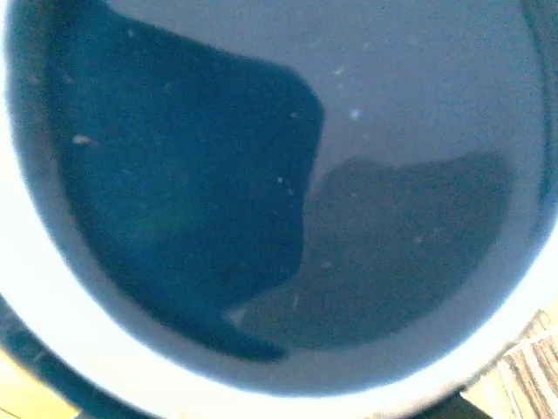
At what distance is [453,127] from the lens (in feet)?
0.127

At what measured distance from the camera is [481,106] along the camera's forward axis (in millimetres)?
39

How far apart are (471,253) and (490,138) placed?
0.014m

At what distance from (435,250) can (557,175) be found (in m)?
0.017

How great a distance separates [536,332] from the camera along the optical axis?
336 millimetres

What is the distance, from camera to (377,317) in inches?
1.50

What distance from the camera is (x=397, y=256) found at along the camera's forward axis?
0.125 feet

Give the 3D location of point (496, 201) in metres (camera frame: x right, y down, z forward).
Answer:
(0.026, -0.001, 0.039)

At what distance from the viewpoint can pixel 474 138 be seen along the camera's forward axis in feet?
0.128

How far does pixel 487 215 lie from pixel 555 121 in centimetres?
1.4

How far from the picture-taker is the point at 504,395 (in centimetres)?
32.8

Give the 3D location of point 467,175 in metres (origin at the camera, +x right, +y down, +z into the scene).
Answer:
(0.022, -0.004, 0.039)

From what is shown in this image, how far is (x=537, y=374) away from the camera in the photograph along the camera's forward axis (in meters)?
0.313

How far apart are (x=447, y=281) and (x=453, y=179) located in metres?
0.012

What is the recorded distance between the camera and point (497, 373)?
34.7cm

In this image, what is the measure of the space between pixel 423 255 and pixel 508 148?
16mm

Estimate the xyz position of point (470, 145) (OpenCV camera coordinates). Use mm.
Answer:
(22, -7, 39)
